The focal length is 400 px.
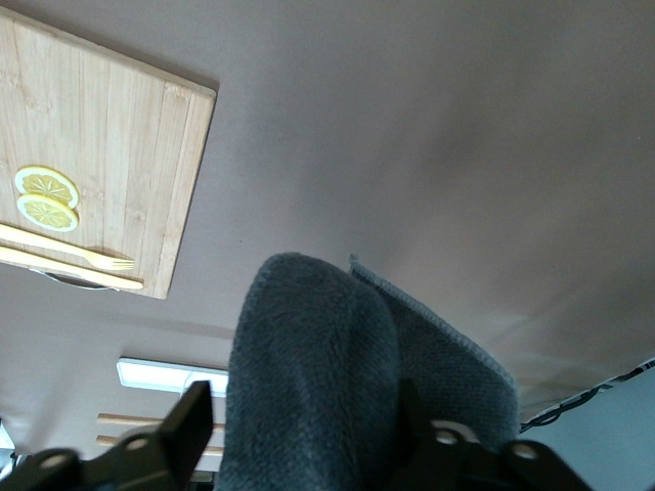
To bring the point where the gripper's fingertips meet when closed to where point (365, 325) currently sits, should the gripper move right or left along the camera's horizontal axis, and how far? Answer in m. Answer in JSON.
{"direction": "right", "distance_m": 0.024}

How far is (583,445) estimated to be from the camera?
0.814 metres

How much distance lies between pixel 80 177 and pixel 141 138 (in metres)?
0.089

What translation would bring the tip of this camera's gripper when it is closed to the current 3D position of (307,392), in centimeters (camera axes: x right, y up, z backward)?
(0.4, 1.5, 4.3)

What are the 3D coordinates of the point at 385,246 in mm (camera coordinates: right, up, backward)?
(70, 1, -501)

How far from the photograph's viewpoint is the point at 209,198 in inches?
17.55

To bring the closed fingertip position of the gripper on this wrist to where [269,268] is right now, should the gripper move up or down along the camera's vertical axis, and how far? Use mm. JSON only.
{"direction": "up", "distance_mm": 51}

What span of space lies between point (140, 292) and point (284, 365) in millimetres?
489

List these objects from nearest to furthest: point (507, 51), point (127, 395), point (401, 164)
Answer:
point (507, 51) → point (401, 164) → point (127, 395)

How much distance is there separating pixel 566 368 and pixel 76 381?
96.6 cm

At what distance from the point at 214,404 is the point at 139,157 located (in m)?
0.645

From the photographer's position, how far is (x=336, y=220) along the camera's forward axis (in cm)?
46.9

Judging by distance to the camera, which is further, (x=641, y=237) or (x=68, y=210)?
(x=641, y=237)

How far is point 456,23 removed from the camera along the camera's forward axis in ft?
1.029

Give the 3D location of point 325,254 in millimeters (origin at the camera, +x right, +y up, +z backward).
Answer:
(-5, -9, -511)

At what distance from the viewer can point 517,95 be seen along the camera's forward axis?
356 millimetres

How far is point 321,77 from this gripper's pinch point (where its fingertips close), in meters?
0.278

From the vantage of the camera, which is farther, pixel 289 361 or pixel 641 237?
pixel 641 237

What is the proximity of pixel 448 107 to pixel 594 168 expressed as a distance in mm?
179

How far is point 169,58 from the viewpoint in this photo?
1.101ft

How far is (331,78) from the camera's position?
1.139 ft

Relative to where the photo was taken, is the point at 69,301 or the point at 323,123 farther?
the point at 69,301

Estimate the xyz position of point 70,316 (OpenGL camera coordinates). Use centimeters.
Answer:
(-41.2, -11.0, -62.2)

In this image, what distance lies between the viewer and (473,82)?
0.348 metres

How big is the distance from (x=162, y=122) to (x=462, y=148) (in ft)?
0.953

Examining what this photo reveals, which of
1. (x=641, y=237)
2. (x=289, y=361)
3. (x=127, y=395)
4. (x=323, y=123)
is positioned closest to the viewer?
(x=289, y=361)

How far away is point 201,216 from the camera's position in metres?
0.465
